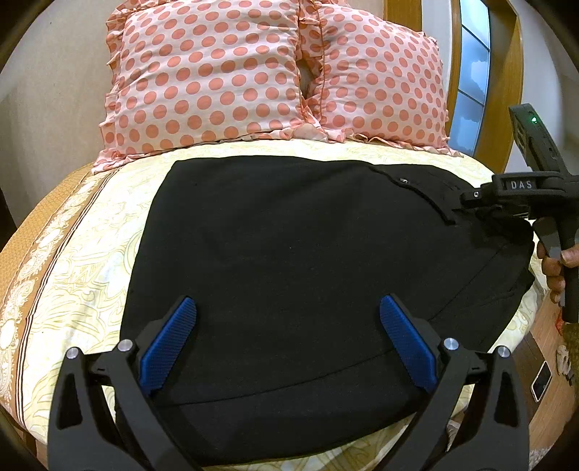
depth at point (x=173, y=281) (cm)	11.1
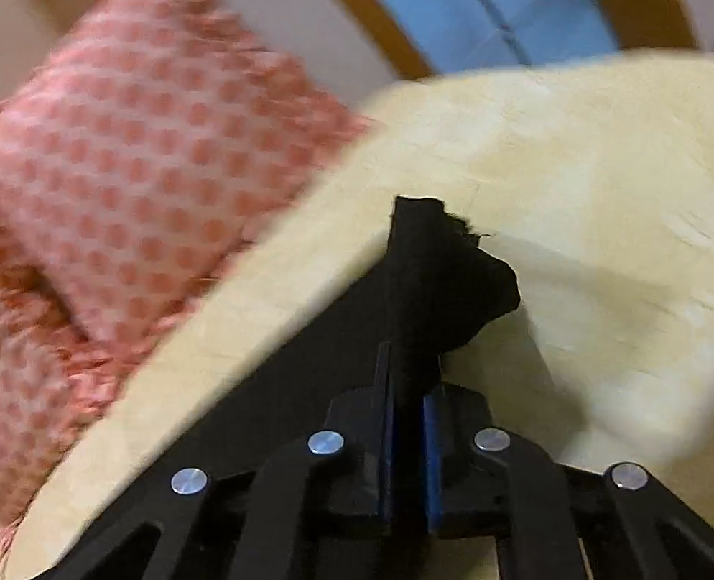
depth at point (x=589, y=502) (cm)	6.5
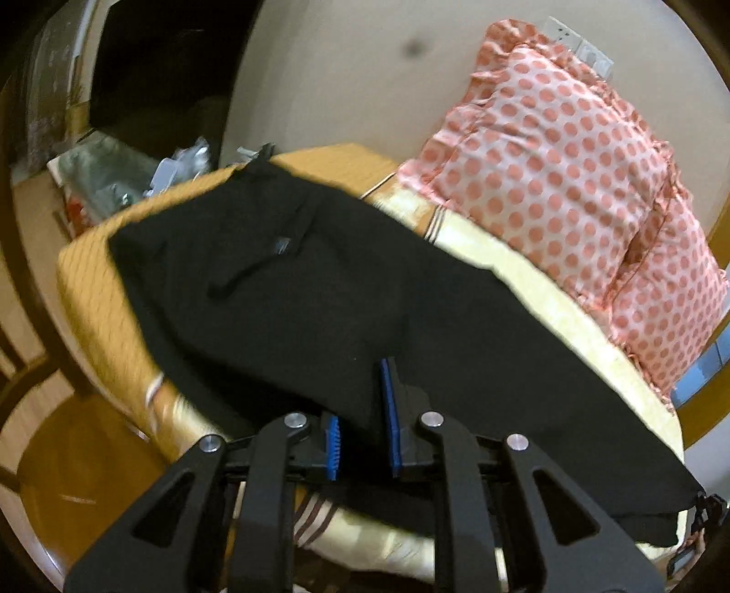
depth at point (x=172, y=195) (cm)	21.6
